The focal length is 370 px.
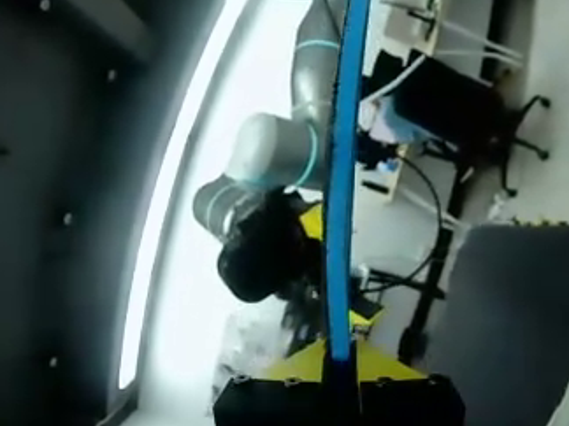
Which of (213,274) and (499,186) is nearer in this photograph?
(499,186)

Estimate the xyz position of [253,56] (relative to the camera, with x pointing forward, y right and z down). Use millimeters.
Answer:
(3219, -318, -1435)

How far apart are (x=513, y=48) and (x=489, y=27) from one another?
1.813 feet

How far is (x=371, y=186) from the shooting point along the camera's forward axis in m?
2.734

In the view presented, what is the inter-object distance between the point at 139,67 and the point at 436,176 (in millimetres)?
2788

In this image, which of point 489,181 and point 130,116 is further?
point 130,116

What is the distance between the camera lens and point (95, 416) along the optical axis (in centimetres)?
307.9

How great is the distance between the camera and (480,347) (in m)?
0.561

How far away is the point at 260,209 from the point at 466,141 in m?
1.916

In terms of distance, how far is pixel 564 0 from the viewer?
1.630 meters

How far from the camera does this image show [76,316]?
3.128 metres

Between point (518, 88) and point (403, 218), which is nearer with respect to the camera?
point (518, 88)

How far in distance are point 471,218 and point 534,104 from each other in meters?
1.059

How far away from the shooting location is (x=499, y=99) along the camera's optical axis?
6.194ft

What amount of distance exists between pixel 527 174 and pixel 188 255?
9.200ft

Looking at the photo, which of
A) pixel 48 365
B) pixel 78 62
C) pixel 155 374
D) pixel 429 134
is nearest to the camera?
pixel 429 134

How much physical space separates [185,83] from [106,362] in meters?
2.807

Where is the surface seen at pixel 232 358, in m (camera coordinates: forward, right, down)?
(3.187, -0.502, 1.320)

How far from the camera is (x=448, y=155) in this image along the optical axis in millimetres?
2188

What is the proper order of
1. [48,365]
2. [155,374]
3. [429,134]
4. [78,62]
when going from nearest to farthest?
[429,134] < [78,62] < [48,365] < [155,374]

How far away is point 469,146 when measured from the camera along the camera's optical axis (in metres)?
1.948

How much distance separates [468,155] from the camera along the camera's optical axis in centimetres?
215.5

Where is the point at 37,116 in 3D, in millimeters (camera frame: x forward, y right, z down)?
(2207, -1833, -668)
